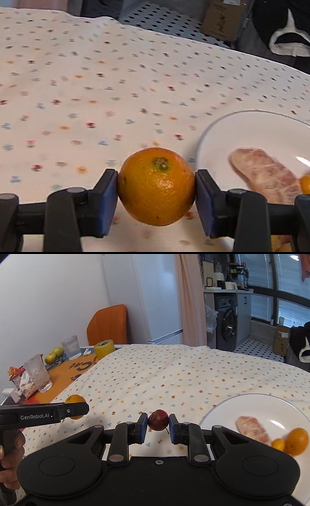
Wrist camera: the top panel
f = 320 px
What depth does the camera see the green stem scar located at (161, 164) at?
~0.143 metres
Distance between point (54, 77) and the green stem scar located at (161, 164) please
~0.229 metres
Looking at this photo, what's the depth of the round white ceramic plate located at (251, 121)?
~0.309 metres
Find which of point (84, 65) and the pale pink peeled citrus segment located at (264, 172) lies farther from the camera.
point (84, 65)
How much distance lies between the pale pink peeled citrus segment located at (264, 172) and the round white ceramic plate located at (251, 121), point to point?
~0.056 metres
